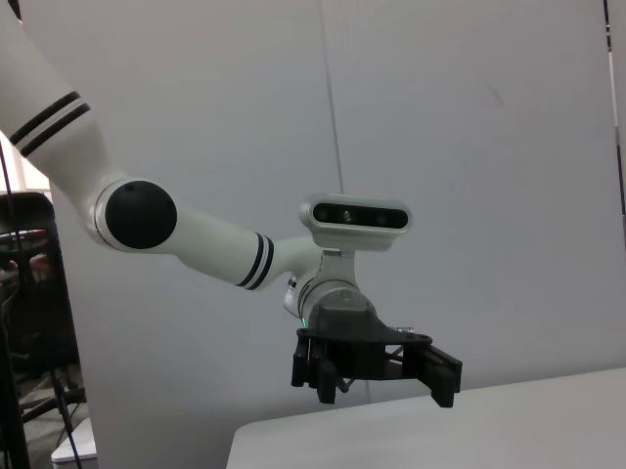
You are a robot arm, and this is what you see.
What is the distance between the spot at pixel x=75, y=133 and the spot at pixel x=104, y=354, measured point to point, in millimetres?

508 millimetres

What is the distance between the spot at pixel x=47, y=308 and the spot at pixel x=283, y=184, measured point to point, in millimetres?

2328 millimetres

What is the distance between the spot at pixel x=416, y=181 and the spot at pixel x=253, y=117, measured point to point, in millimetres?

267 millimetres

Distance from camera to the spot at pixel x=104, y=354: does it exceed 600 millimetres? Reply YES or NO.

YES

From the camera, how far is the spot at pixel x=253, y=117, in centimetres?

88.8 centimetres

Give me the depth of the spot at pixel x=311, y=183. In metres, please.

0.905 metres

